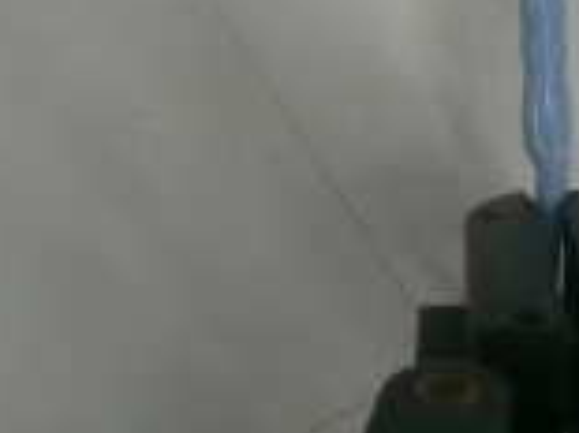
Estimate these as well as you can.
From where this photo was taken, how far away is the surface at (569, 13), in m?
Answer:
0.124 m
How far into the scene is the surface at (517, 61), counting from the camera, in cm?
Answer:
12.7 cm
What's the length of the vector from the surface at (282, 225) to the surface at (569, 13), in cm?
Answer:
6.0 cm
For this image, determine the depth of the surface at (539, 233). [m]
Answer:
0.092 m
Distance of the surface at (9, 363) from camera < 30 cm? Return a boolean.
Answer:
True
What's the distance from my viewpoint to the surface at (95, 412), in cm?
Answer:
15.8 cm
